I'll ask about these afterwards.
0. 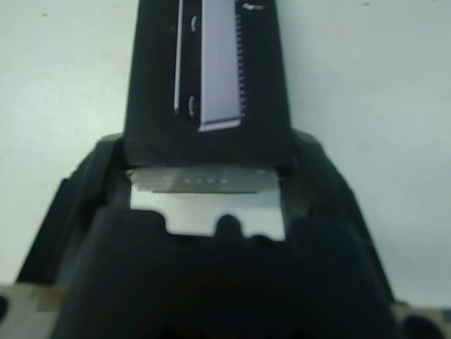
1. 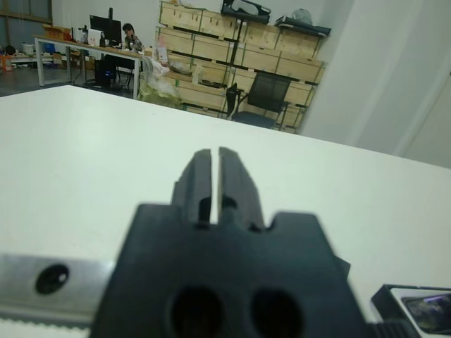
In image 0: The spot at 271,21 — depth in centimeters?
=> 11.1 cm
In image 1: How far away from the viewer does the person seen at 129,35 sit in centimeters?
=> 337.5 cm
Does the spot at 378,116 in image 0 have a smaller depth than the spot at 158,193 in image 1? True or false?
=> true
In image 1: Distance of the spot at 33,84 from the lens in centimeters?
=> 302.2 cm
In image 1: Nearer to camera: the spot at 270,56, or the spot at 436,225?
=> the spot at 436,225
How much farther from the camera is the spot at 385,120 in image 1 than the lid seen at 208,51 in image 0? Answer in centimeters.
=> 219.9 cm
